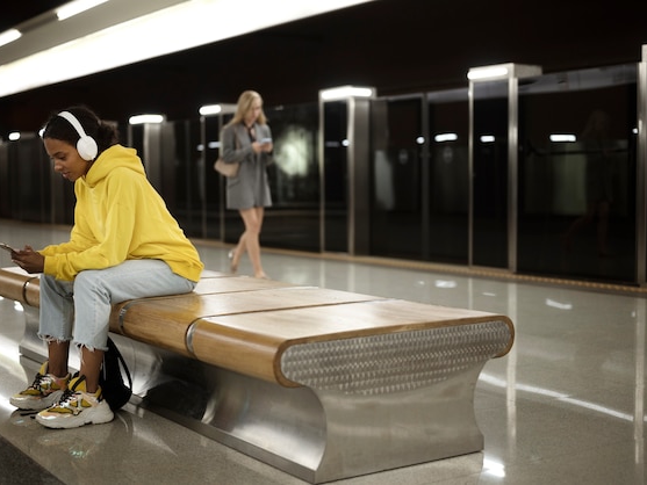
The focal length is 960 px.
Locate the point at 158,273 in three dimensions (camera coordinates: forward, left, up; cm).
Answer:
(460, 79, -15)

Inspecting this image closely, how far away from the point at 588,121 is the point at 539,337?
395 cm

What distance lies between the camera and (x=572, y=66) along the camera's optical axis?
10.1m

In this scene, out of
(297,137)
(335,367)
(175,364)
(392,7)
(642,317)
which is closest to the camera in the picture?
(335,367)

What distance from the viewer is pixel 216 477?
140 inches

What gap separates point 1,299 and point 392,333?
19.4ft

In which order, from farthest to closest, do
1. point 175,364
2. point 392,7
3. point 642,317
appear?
point 392,7 > point 642,317 > point 175,364

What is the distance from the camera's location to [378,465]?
3.66 meters

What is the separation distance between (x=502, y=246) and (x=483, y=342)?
6927 millimetres

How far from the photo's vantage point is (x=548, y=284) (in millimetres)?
9500

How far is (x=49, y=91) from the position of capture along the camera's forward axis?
71.1 ft

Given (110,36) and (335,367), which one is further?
(110,36)

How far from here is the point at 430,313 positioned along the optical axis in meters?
3.93

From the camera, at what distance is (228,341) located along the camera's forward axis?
3597 millimetres

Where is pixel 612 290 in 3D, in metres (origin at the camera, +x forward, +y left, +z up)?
(8.98, -2.68, -0.45)

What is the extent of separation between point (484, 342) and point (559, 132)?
6.66 m

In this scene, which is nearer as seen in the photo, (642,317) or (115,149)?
(115,149)

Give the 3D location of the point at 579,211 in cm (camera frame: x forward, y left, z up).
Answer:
(1000, -264, 32)

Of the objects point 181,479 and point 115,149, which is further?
point 115,149

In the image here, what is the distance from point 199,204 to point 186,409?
44.6ft

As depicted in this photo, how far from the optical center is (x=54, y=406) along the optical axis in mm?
4327

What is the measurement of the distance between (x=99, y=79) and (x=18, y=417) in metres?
15.9

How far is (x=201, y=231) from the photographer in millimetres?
17549
